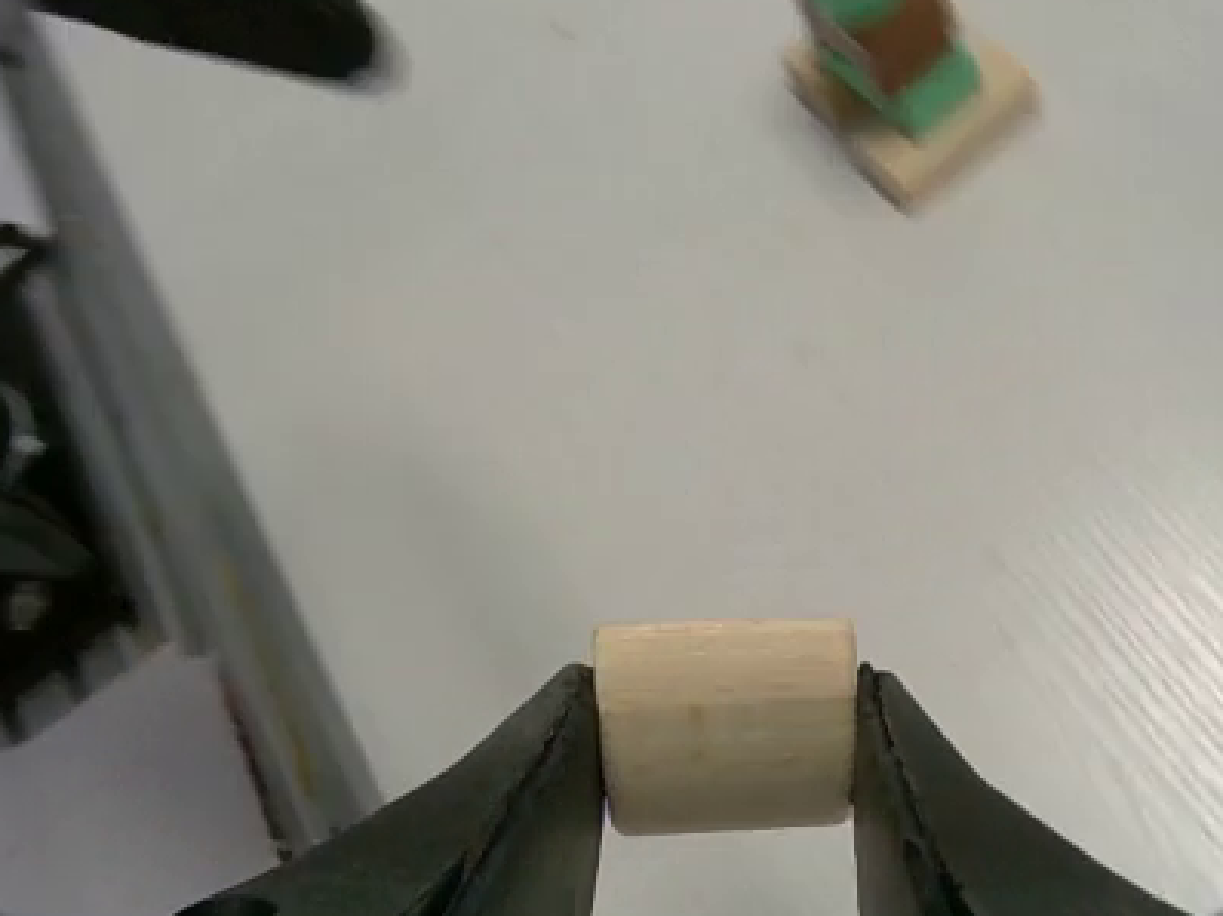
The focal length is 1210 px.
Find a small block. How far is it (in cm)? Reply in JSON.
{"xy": [726, 717], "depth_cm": 13.7}
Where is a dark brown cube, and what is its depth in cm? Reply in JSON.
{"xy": [898, 32], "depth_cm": 38.3}
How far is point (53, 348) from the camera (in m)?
0.523
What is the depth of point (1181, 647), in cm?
34.5
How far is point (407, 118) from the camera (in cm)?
51.1
